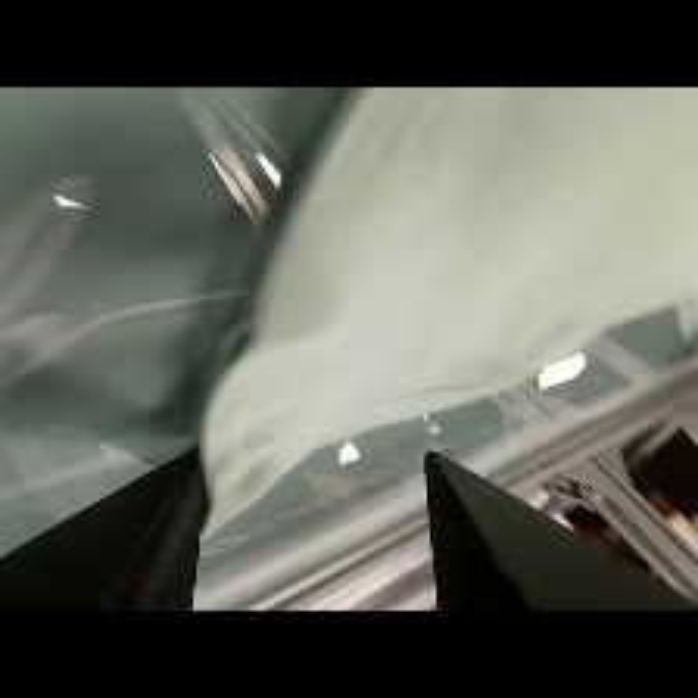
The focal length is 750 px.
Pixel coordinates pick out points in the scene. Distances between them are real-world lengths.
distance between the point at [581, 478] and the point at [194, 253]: 40.7 centimeters.
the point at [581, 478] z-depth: 48.5 centimeters.
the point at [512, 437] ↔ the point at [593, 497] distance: 13.6 centimeters.
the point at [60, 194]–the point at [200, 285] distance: 3.8 centimeters.
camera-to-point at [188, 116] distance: 11.5 centimeters.
